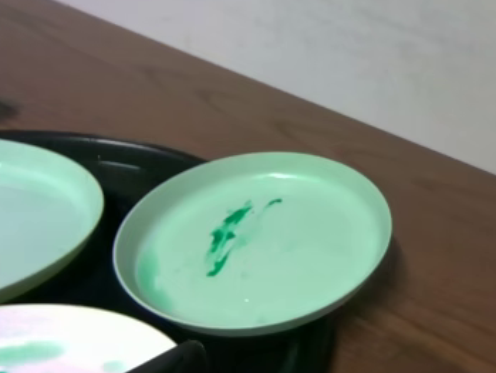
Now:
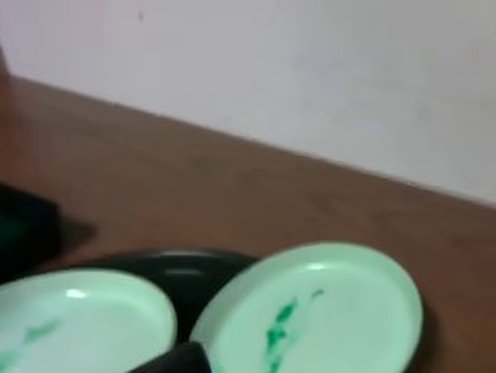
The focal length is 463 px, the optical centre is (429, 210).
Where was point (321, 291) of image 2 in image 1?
[280, 200]
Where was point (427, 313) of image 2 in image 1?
[392, 239]
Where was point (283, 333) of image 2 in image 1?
[232, 235]
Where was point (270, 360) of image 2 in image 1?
[214, 259]
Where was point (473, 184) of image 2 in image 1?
[447, 136]
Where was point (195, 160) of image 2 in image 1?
[146, 68]
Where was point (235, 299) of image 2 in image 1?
[179, 193]
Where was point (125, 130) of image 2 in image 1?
[66, 27]
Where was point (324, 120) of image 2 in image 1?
[297, 48]
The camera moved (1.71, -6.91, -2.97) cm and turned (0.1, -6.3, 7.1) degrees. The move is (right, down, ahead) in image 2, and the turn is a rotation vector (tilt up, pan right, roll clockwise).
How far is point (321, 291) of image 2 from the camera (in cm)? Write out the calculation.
Same point in image 1: (280, 200)
Lens distortion: small
With the camera's turn undone = (280, 200) rotated by (-0.1, 6.3, -7.1) degrees = (334, 216)
Shift in y = 216 - 291 = -75 px
Pixels from centre = 216 - 210 = 6 px
Depth = (focal length * move down - pixels from centre * move ahead) / shift = (463 * (-6.91) - 6 * (-2.97)) / (-75) = (-3199.33 - (-17.82)) / (-75) = -3181.51 / (-75) = 42.4 cm
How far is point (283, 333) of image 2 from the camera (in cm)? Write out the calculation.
Same point in image 1: (232, 235)
Lens distortion: small
With the camera's turn undone = (232, 235) rotated by (-0.1, 6.3, -7.1) degrees = (294, 255)
Shift in y = 255 - 333 = -78 px
Pixels from centre = 255 - 210 = 45 px
Depth = (focal length * move down - pixels from centre * move ahead) / shift = (463 * (-6.91) - 45 * (-2.97)) / (-78) = (-3199.33 - (-133.65)) / (-78) = -3065.68 / (-78) = 39.3 cm
